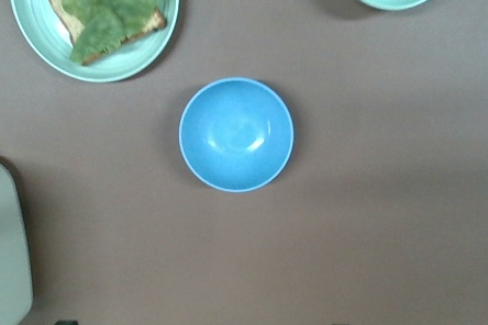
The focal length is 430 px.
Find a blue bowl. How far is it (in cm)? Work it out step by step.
Pixel: (236, 132)
Edges: (179, 135), (292, 135)
Size in pixels = 292 − 179 = 113 px
Physical size ≈ 13.5 cm
Distance = focal length × physical size ÷ size in pixels = 430 × 13.5 ÷ 113 = 51.4 cm
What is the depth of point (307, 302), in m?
0.613
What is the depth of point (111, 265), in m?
0.611
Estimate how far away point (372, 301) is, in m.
0.608
